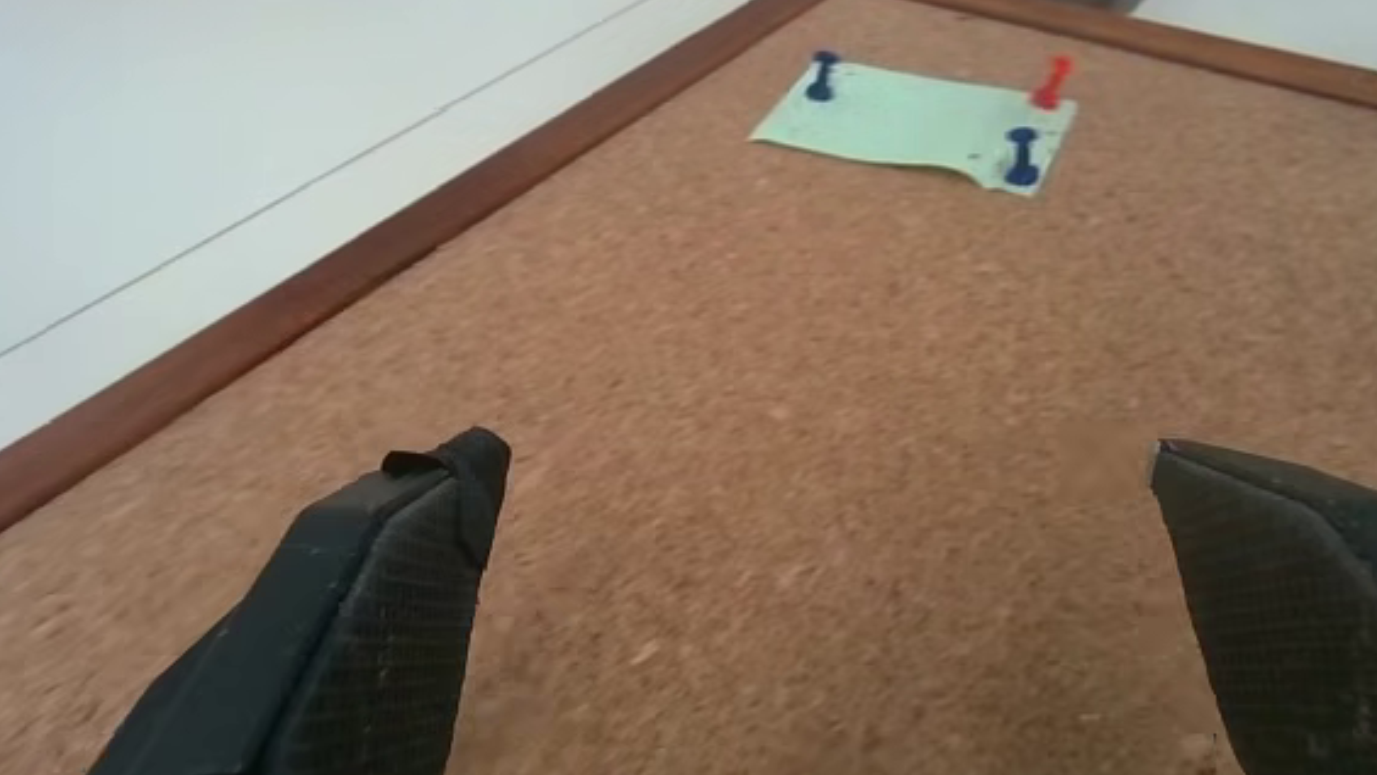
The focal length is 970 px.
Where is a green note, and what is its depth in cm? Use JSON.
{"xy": [885, 115], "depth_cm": 26.2}
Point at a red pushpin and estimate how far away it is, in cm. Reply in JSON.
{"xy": [1049, 96], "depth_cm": 26.2}
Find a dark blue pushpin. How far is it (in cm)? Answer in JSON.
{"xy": [1022, 137], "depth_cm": 22.9}
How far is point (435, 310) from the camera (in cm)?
20.9
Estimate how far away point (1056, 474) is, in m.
0.168
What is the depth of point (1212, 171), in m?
0.235
